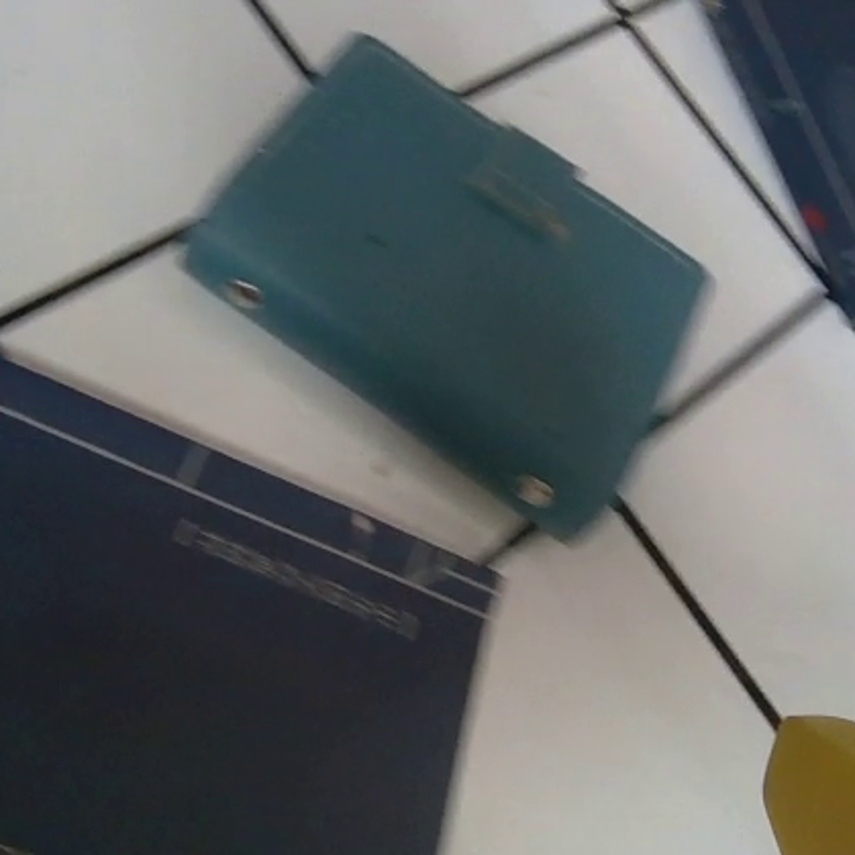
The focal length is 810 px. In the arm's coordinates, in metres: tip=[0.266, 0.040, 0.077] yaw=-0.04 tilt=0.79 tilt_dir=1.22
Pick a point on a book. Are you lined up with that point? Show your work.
Book: at (203, 668)
Where the gripper would land, going straight down: (276, 732)
Gap right in the image ≈ -0.013 m
Gap up in the image ≈ 0.011 m
Image right, in the arm's axes = (cos(yaw), sin(yaw)) = (cos(-0.04), sin(-0.04)) = (0.999, -0.040)
Image up, in the arm's axes = (-sin(yaw), cos(yaw)) = (0.040, 0.999)
Move = gap right × image right + gap up × image up = -0.013 × (0.999, -0.040) + 0.011 × (0.040, 0.999) = (-0.013, 0.012) m
Goal = tip + move = (0.266, 0.040) + (-0.013, 0.012) = (0.253, 0.052) m
Length of the move = √((-0.013)² + 0.012²) = 0.018 m
Lined up (within 0.02 m)? 0.018 < 0.02, so yes
